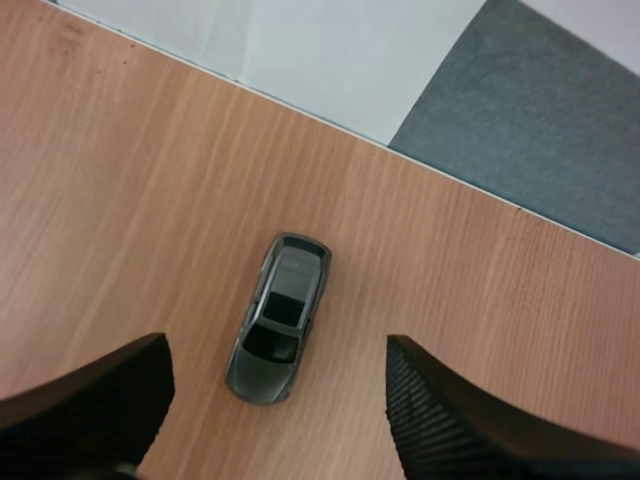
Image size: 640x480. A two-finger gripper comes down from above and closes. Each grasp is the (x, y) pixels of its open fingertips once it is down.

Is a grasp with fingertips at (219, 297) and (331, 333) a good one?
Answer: Yes

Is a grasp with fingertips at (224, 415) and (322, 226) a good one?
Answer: Yes

